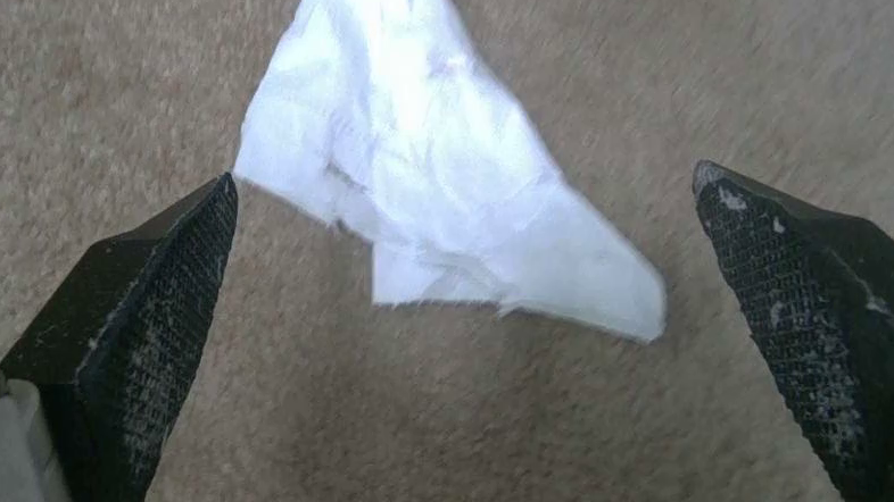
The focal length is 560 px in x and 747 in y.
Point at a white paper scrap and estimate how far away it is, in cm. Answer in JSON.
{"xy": [419, 153], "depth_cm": 17.8}
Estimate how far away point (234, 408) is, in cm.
16.2
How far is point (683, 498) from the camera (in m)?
0.16
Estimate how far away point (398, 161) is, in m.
0.18
